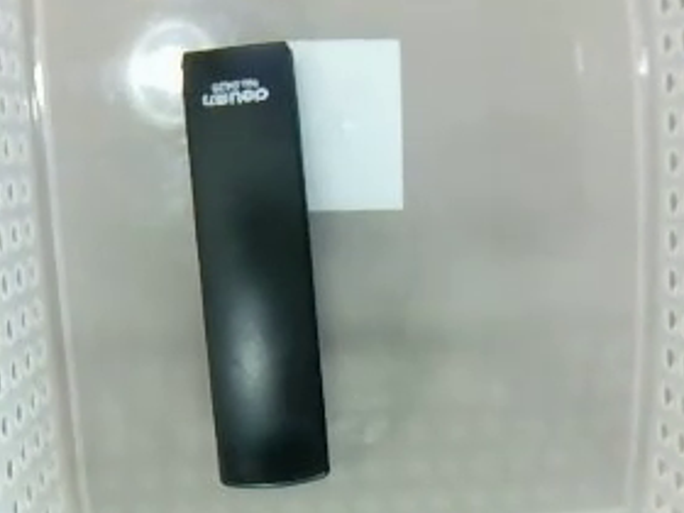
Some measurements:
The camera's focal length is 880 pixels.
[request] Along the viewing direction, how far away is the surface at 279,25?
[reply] The surface at 279,25 sits about 25.7 cm away.
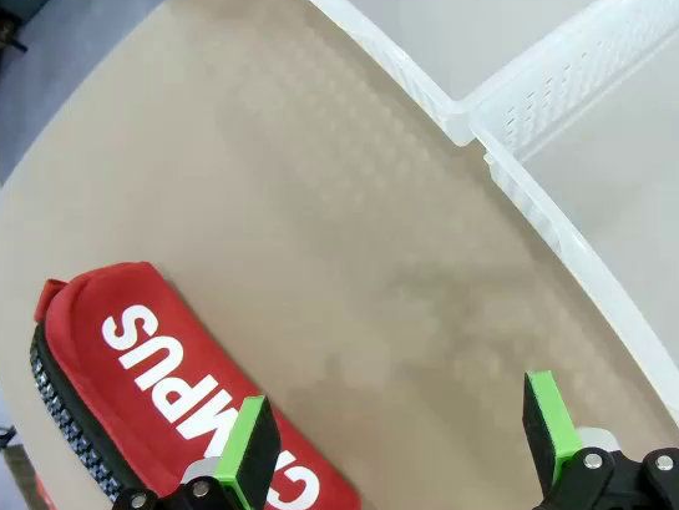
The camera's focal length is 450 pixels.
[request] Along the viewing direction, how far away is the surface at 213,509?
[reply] The surface at 213,509 sits about 8.6 cm away.
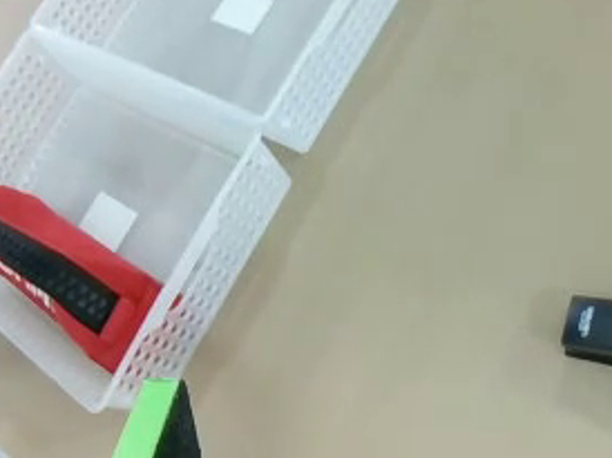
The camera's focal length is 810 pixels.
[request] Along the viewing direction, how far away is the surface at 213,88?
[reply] The surface at 213,88 sits about 65.0 cm away.
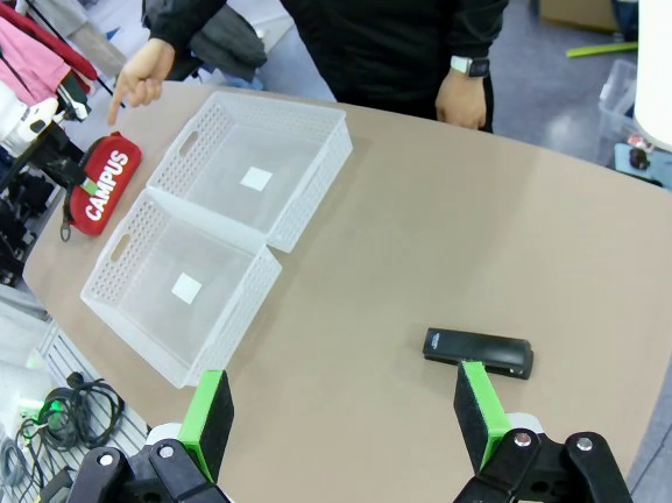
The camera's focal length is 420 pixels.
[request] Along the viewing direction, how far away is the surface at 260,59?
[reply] The surface at 260,59 sits about 208.5 cm away.
